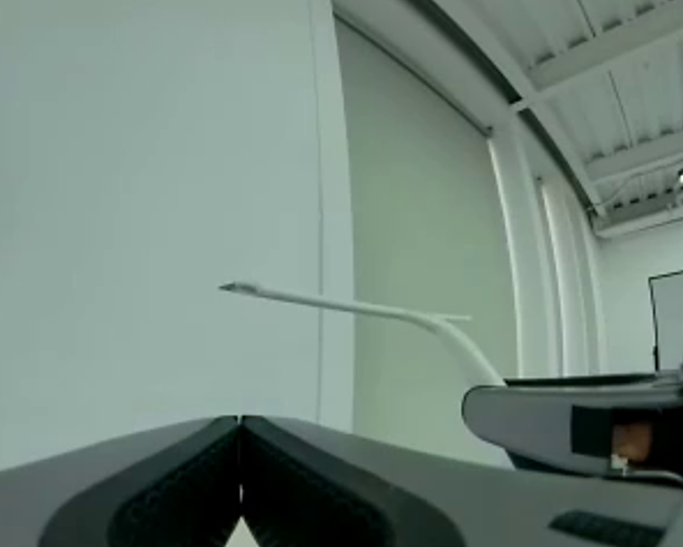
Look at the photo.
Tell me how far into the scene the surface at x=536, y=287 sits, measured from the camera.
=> From the lens, the surface at x=536, y=287 is about 1.95 metres away.
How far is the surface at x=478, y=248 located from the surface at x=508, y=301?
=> Measured point to point, the surface at x=478, y=248 and the surface at x=508, y=301 are 0.41 metres apart.
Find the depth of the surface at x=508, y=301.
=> The surface at x=508, y=301 lies at roughly 1.91 metres from the camera.
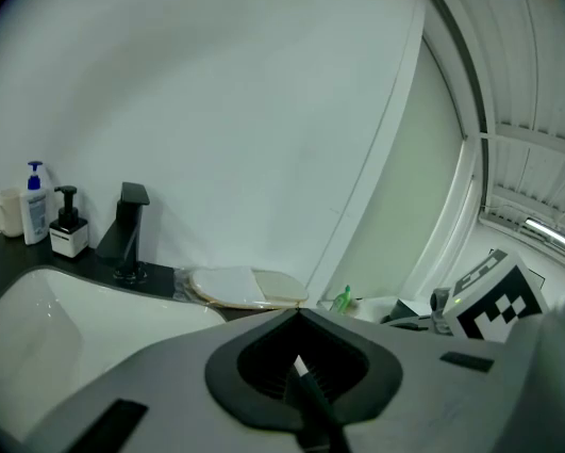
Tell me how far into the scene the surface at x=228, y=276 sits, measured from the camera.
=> From the lens, the surface at x=228, y=276 is about 0.37 metres away.
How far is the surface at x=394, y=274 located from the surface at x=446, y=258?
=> Measured point to point, the surface at x=394, y=274 and the surface at x=446, y=258 are 0.95 metres apart.
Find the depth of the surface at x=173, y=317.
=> The surface at x=173, y=317 lies at roughly 0.27 metres from the camera.
